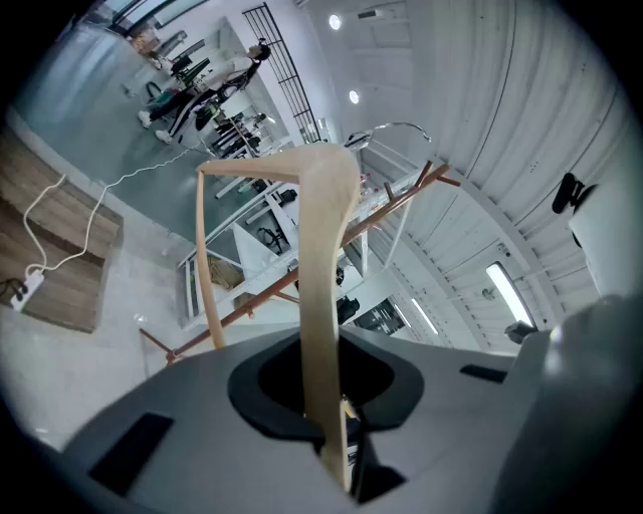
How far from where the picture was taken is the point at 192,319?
2.698 feet

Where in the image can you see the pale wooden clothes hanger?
(322, 250)

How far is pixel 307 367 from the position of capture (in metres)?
0.078

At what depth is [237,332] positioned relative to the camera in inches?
48.34

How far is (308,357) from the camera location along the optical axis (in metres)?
0.080

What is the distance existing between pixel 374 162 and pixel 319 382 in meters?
1.366

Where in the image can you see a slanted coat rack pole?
[231, 316]

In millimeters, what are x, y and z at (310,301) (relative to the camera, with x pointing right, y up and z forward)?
(-6, -28, 89)

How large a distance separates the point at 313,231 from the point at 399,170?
3.637 feet

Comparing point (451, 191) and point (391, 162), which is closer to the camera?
point (391, 162)

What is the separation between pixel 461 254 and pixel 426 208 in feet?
3.139

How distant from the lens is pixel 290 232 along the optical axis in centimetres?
93.7

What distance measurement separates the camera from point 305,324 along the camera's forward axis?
86mm

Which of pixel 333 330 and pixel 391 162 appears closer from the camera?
pixel 333 330

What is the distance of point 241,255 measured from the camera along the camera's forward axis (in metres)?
0.931

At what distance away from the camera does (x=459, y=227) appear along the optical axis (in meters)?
1.719

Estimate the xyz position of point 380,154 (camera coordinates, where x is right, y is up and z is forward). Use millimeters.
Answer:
(432, 739, 943)

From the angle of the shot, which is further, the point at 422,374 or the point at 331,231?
the point at 331,231

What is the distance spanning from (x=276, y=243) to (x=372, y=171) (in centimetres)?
230.4
